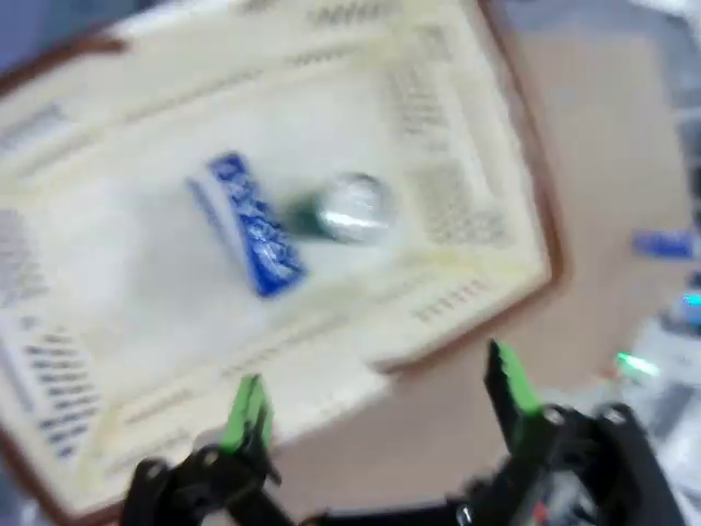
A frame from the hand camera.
Q: Need the farther of the green can at x=345, y=208 and the surface at x=410, y=468 from the camera.
A: the surface at x=410, y=468
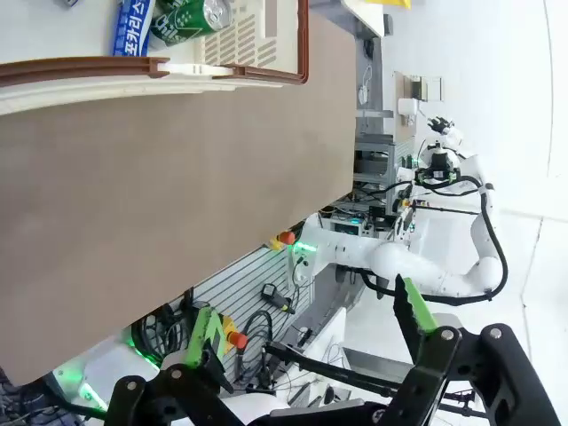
Q: Need the farther of the surface at x=290, y=131 and the green can at x=187, y=17 from the camera.
A: the surface at x=290, y=131
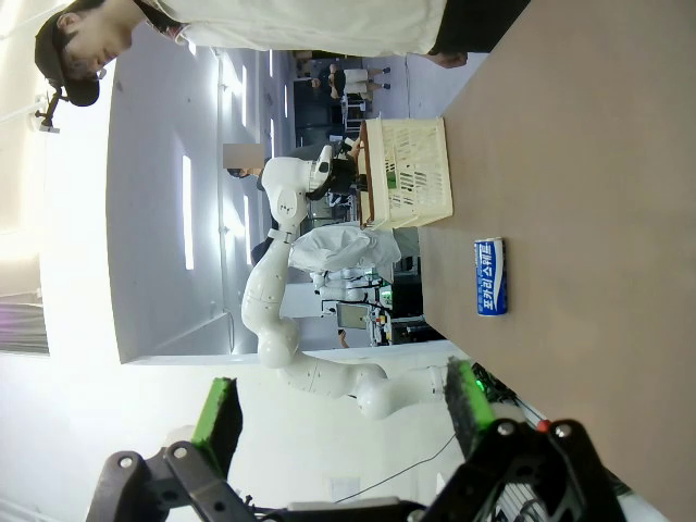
Q: Need the farther of the blue can at x=489, y=275 and the surface at x=168, y=368 from the camera.
A: the surface at x=168, y=368
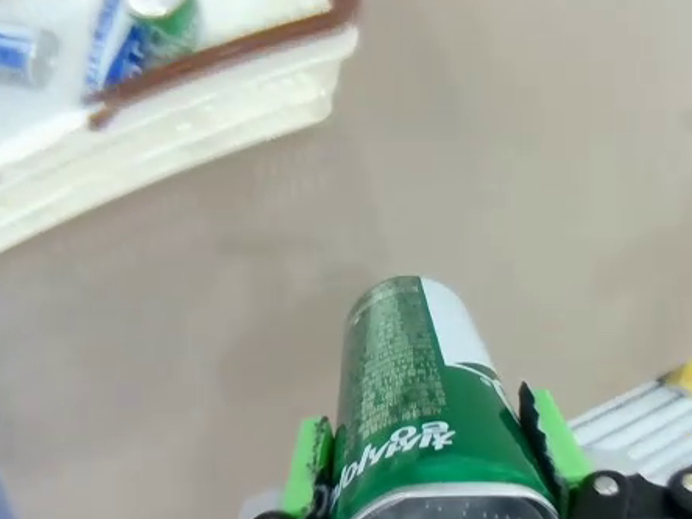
Q: Need the farther of the brown counter at x=547, y=176 and the surface at x=487, y=508 from the camera.
A: the brown counter at x=547, y=176
